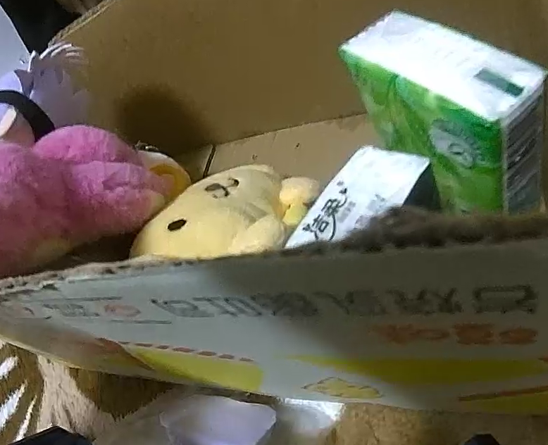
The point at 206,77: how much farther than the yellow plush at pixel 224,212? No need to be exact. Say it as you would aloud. seven centimetres
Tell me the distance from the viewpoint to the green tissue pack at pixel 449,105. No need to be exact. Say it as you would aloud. nine centimetres
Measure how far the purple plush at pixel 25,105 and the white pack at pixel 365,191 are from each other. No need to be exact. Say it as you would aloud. fourteen centimetres
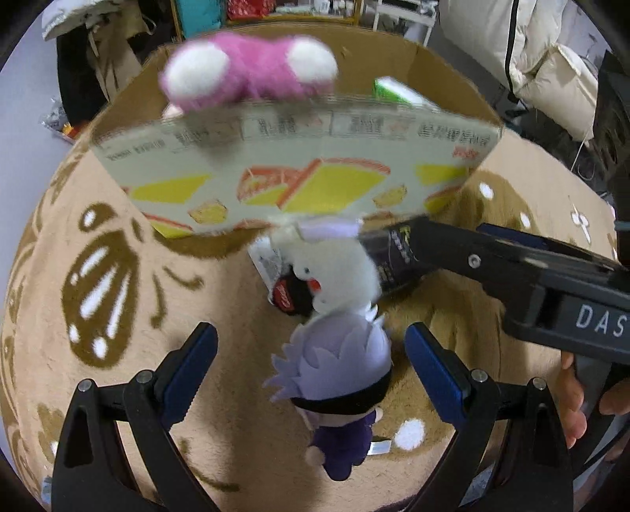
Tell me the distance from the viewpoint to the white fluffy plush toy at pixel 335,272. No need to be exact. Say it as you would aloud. thirteen centimetres
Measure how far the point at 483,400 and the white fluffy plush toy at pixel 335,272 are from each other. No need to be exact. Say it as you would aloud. ten centimetres
